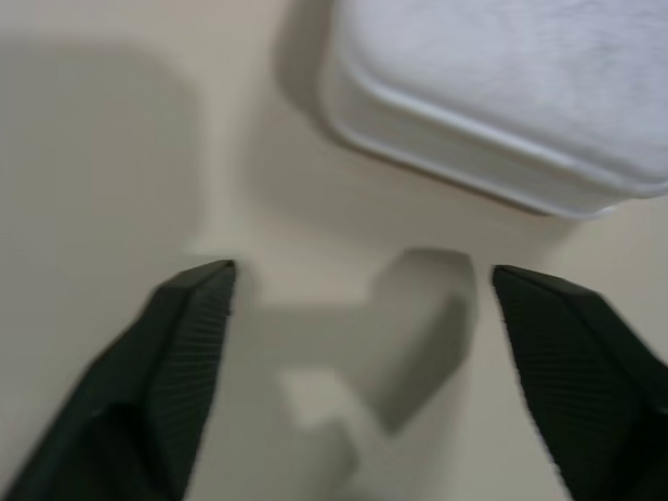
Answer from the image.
Between the spot at column 551, row 260 and the spot at column 535, row 38, which is nearer the lens?
spot at column 535, row 38
What's the straight distance from the spot at column 551, row 260 over to the spot at column 264, row 82? In centimeters, please. Digits only.
8.8
Next, the distance between the spot at column 241, row 93 and the spot at column 348, row 483. In centimeters, please. Digits only.
10.0
What's the distance to the spot at column 259, row 105 from the camera position? In centimeters, please. Digits only.
10.7
I need to know: is the spot at column 348, row 483 over 6 cm from the camera? (Y/N)
Y
I want to know how far the spot at column 361, row 371 is from the camera. In centimeters, please. Digits only.
10.7
What's the depth to the spot at column 264, row 82? In centimeters, please. Digits only.
10.7
